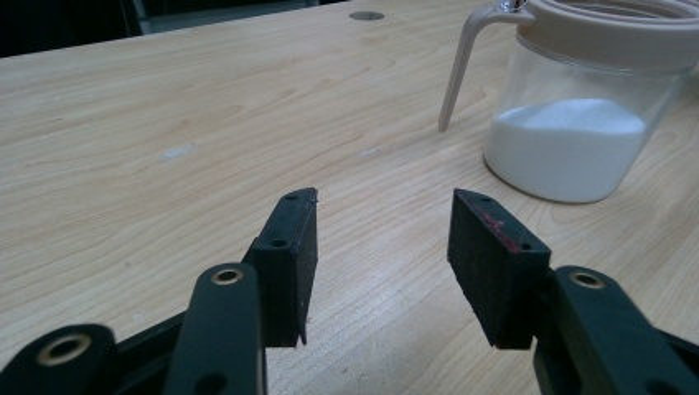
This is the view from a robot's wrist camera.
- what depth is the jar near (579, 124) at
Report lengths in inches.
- It's about 6.7 inches away.
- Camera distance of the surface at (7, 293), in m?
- 0.152 metres from the camera.
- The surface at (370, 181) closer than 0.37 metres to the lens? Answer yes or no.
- Yes.
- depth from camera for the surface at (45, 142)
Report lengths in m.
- 0.240 metres from the camera.
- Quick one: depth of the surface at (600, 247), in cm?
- 17.5 centimetres from the camera.
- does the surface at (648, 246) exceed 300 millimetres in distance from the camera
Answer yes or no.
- No.
